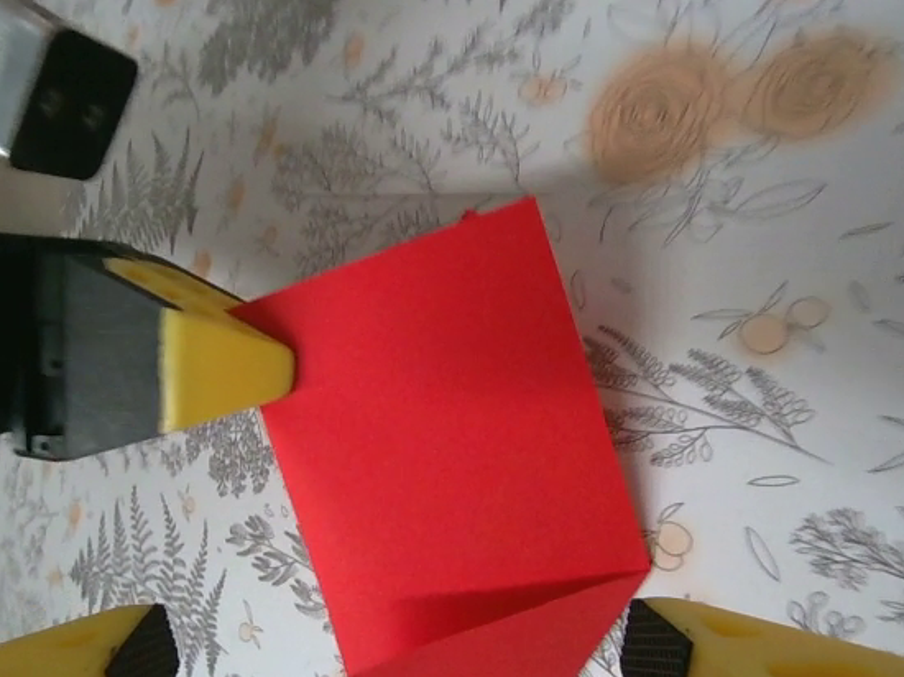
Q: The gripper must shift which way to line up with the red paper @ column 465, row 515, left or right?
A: Right.
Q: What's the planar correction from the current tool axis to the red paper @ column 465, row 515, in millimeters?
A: Right 20 mm, down 38 mm.
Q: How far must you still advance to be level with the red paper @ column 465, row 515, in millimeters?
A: 80 mm.
